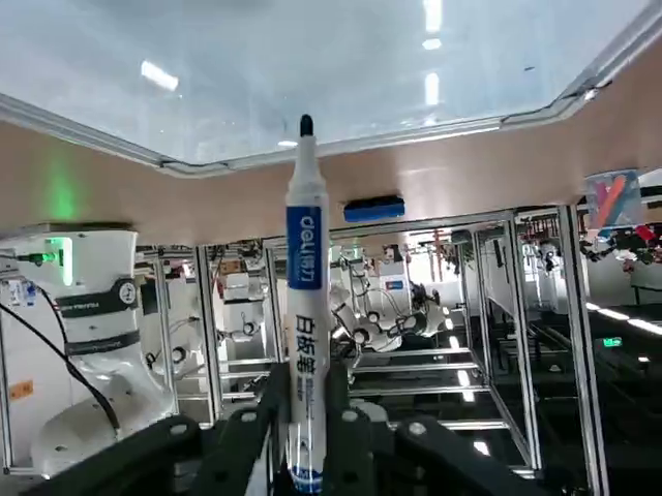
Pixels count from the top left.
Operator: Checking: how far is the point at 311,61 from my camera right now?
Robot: 17.6 centimetres
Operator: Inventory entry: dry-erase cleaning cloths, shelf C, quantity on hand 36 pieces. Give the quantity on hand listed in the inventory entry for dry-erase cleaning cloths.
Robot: The quantity on hand is 36 pieces.
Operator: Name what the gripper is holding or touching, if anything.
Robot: The gripper is holding a white whiteboard marker with a blue label and a dark tip.
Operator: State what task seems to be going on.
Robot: The robot seems to be about to write on the whiteboard, or to be moving a whiteboard marker near it.
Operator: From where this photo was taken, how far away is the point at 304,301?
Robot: 13.3 centimetres
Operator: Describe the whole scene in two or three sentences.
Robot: The view appears upside down, with a glossy white surface in a metal-colored frame on a tan tabletop near the top of the picture. A pen with a dark tip stands out in the center, held by black gripper fingers. Behind it are white robot arms, metal frames and a busy indoor workspace.
